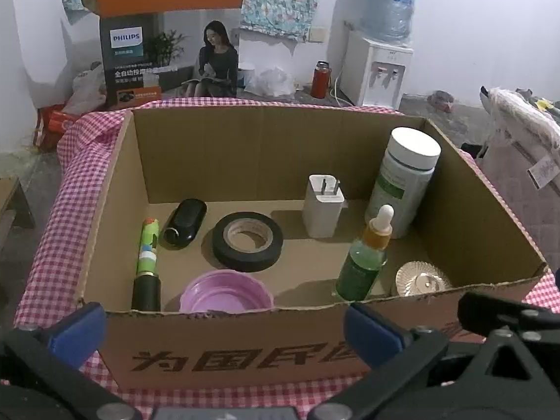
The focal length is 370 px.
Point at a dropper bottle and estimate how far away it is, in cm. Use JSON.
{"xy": [365, 258], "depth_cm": 28.2}
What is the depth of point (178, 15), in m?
1.02
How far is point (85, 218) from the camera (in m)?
0.38
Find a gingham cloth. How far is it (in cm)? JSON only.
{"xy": [86, 145], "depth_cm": 48.5}
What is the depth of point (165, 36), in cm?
105.8
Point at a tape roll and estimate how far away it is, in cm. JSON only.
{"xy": [239, 258], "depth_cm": 34.2}
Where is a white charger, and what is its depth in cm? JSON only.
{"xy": [324, 200], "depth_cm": 34.9}
